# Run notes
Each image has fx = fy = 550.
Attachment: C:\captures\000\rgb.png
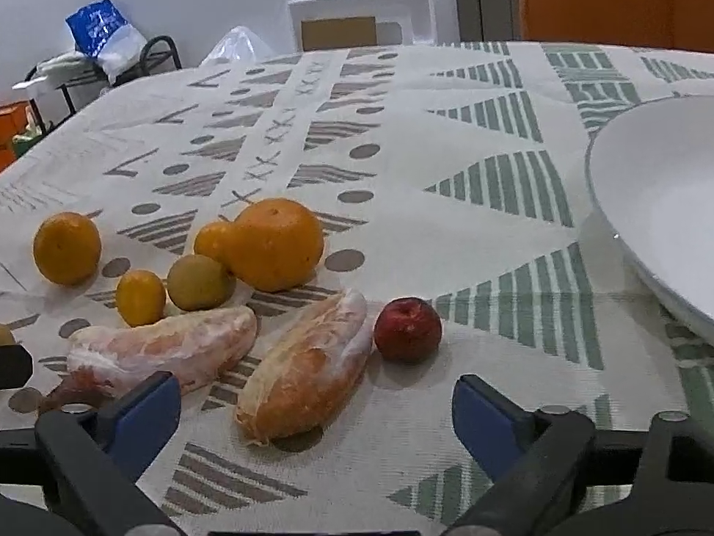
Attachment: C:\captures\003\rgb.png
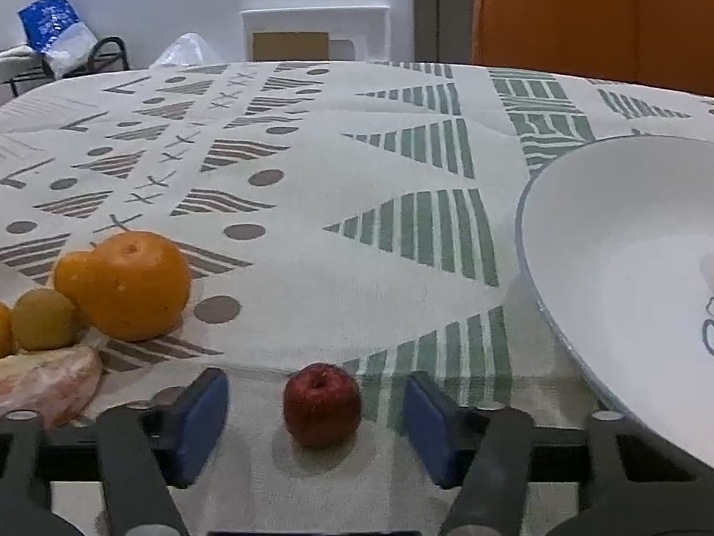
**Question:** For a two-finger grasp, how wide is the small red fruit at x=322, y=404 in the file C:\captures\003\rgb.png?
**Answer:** 2.3cm

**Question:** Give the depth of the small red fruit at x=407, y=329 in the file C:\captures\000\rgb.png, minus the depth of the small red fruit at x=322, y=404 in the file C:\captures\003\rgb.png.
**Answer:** 4.3cm

